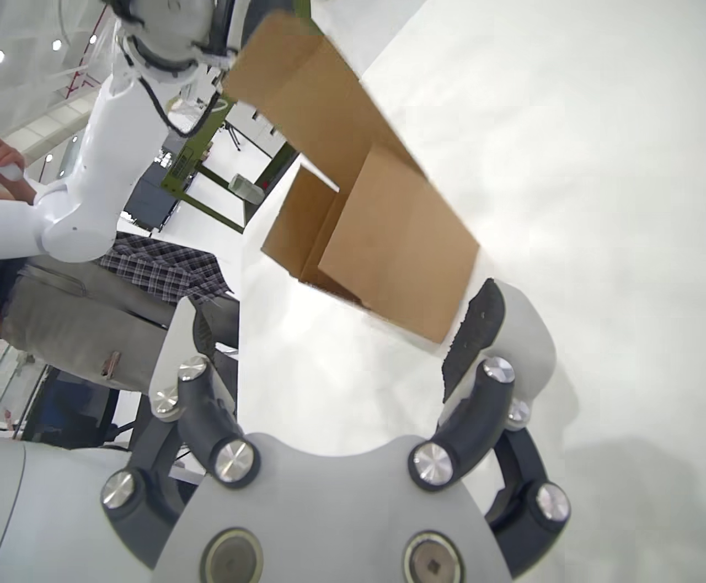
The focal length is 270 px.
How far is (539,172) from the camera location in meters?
0.176

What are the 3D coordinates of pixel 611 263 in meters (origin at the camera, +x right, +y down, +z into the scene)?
(0.144, -0.009, 0.130)

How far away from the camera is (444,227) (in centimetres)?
16.1

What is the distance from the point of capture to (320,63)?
107 millimetres

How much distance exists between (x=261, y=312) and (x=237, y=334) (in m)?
0.483

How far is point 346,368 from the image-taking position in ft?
0.789

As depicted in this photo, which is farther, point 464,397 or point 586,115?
point 586,115

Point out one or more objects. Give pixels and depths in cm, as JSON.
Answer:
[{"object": "carton", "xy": [385, 244], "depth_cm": 13.7}]

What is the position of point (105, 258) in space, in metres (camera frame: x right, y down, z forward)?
(-0.569, -0.053, 0.609)

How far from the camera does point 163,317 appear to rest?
0.676 metres

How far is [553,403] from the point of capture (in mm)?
128

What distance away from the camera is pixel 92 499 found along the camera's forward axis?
0.910 ft

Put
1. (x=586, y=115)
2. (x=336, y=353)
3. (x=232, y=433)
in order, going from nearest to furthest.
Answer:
(x=232, y=433) → (x=586, y=115) → (x=336, y=353)

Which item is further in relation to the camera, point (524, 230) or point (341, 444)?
point (341, 444)

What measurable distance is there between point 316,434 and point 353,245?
0.193 meters

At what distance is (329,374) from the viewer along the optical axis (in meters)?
0.254

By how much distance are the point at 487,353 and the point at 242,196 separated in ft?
4.074

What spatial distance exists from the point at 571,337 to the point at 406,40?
19.06 inches
